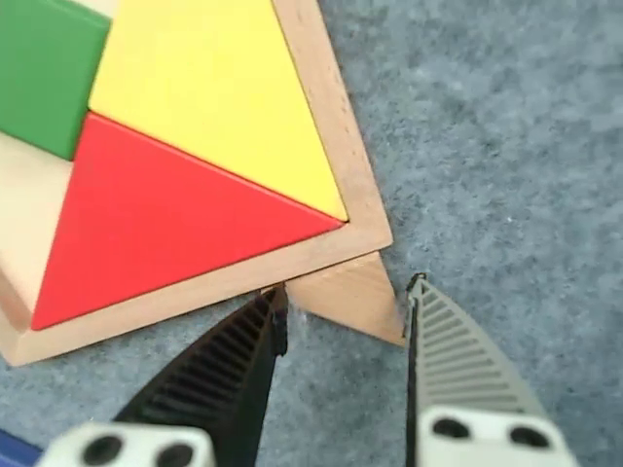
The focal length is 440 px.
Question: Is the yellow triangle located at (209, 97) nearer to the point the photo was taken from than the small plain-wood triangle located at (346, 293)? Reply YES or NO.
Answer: YES.

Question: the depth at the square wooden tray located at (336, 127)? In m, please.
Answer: 0.108 m.

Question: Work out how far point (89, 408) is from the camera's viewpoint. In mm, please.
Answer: 150 mm.

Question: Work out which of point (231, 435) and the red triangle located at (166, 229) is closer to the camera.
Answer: Point (231, 435).

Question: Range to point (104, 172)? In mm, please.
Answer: 111 mm.

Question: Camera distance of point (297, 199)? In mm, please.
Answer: 113 mm.

